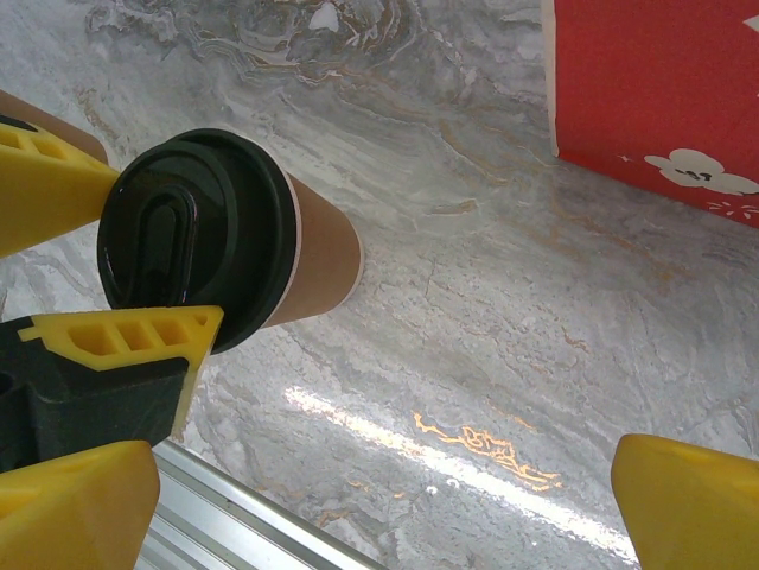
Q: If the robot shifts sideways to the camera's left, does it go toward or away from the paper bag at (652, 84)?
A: Away from
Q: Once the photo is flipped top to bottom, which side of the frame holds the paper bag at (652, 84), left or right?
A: Right
